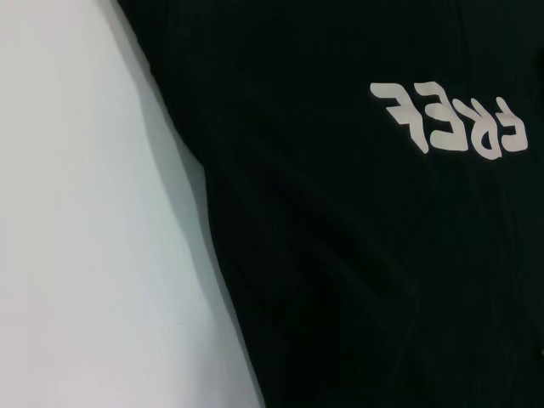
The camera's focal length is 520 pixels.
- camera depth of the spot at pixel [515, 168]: 0.377 metres.
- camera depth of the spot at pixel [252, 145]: 0.250 metres.
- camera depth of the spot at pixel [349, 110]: 0.307 metres.
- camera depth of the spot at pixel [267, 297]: 0.224 metres.
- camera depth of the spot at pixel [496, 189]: 0.353 metres.
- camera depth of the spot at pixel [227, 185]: 0.237 metres.
